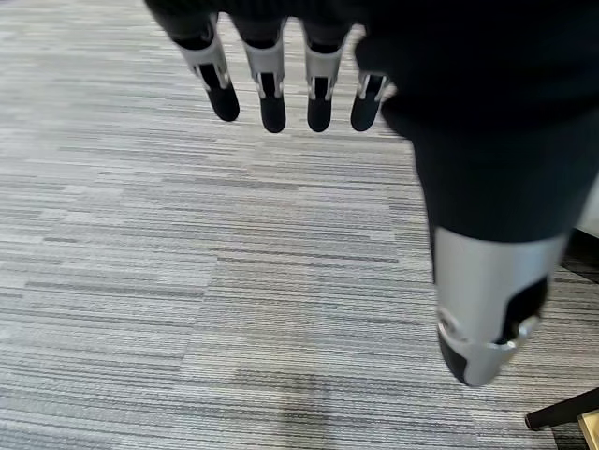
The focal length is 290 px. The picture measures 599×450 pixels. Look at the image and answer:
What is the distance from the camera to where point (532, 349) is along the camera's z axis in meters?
0.660

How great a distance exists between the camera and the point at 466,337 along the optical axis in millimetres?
81

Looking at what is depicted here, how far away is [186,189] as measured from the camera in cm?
88.7

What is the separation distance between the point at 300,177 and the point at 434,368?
0.631m

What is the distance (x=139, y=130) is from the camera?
1020 mm

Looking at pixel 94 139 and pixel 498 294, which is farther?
pixel 94 139

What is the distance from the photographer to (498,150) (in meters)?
0.056

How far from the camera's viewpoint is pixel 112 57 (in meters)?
1.269

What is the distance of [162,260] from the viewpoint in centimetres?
75.9

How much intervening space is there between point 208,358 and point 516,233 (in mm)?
670

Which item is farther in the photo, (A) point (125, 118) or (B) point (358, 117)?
(A) point (125, 118)

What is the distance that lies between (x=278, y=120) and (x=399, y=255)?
665mm

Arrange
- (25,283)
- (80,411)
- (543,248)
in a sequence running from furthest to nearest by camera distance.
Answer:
(25,283) → (80,411) → (543,248)

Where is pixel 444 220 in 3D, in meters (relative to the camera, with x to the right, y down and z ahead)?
(0.033, -0.005, 0.069)

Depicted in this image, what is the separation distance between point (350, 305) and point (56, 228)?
31.80 inches

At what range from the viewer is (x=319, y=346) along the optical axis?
0.648m

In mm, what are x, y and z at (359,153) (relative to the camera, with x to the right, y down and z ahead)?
(187, -303, 1000)

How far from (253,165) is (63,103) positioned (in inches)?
30.55

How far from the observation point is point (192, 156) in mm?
961

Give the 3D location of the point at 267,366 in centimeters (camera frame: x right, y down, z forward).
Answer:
(-8.0, 26.3, 62.5)

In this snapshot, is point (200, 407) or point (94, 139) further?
point (94, 139)

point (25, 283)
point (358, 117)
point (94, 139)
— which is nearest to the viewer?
point (358, 117)

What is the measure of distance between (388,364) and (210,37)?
65.5 centimetres
